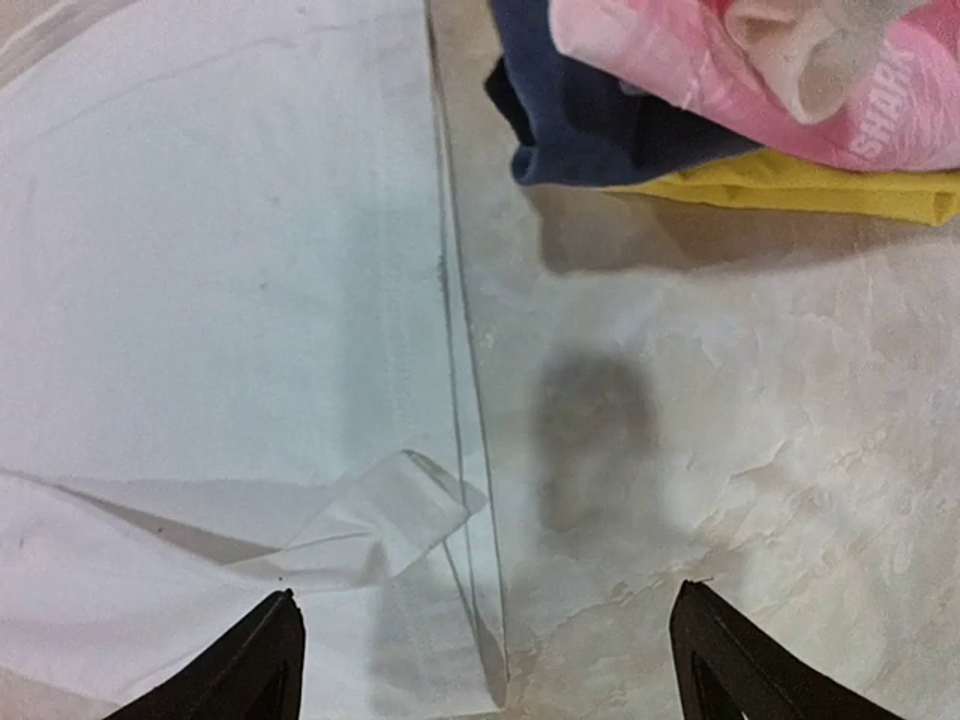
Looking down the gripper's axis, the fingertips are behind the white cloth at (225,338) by 91 mm.
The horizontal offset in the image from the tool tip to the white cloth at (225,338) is 92 mm left.
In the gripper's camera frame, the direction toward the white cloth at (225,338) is up.
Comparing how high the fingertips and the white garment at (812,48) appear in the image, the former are lower.
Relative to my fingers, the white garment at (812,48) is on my right.
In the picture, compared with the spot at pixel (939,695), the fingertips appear higher.
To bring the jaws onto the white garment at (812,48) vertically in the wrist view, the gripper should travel 104 mm up.
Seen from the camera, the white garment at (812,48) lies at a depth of 52 mm.
